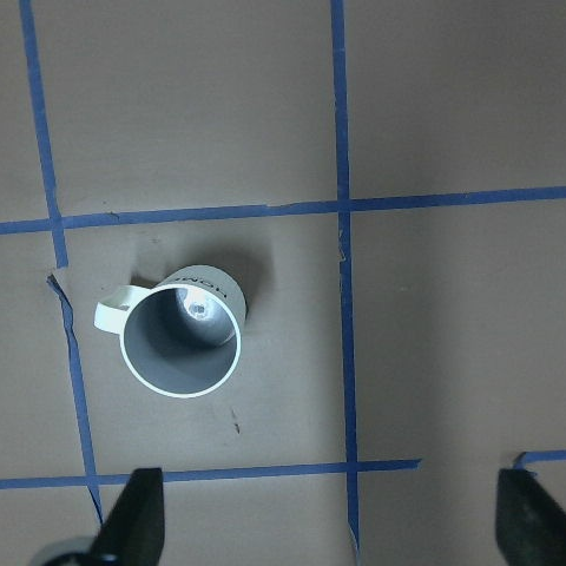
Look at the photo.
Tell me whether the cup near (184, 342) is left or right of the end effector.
left
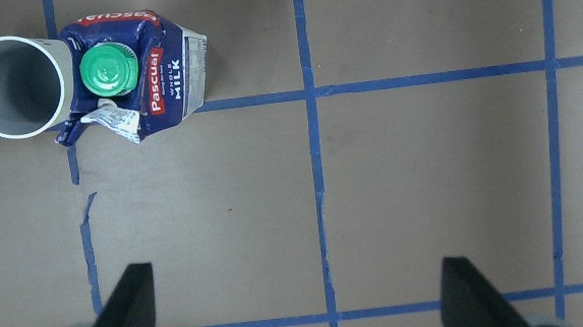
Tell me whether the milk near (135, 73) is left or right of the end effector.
left
